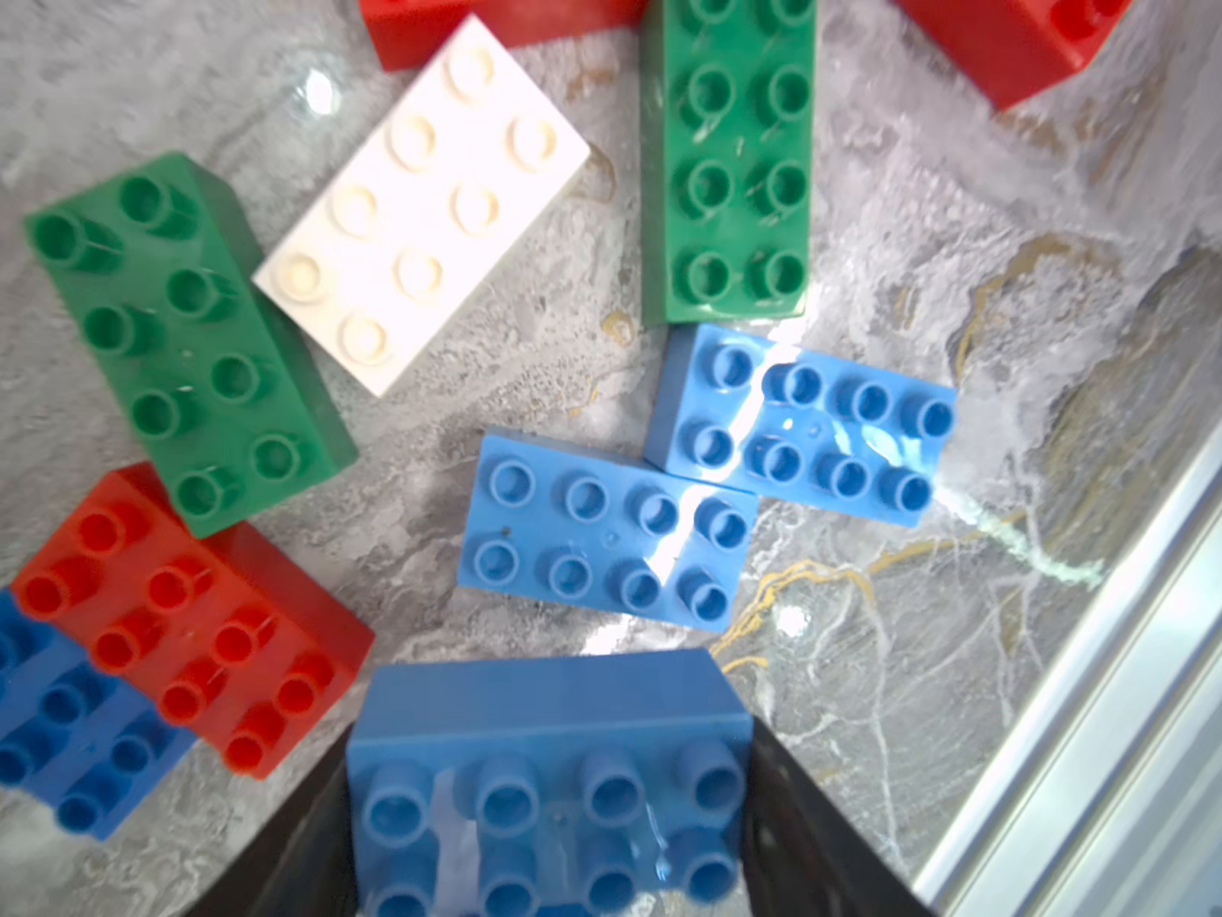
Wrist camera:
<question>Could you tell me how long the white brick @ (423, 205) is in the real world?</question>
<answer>Around 6.3 centimeters</answer>
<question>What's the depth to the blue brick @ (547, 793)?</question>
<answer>Around 8.1 centimeters</answer>
